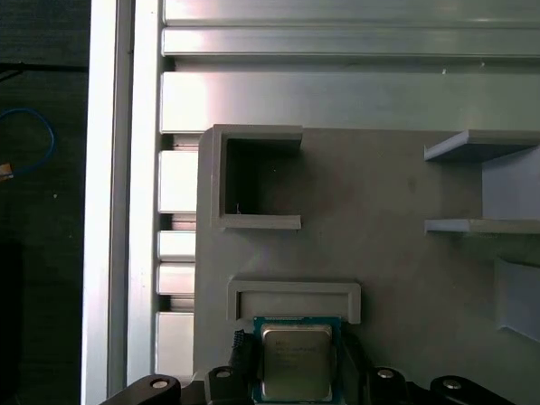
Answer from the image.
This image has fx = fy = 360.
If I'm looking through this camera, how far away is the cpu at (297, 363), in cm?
14.8cm or so.
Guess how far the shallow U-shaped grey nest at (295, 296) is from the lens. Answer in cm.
Close to 15.8cm.
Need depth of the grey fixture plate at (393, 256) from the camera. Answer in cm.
Estimated at 16.6cm.
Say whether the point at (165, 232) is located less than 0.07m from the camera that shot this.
no
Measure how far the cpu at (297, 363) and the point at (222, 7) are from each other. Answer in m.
My estimate is 0.173m.
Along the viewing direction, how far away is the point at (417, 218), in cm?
Close to 16.7cm.
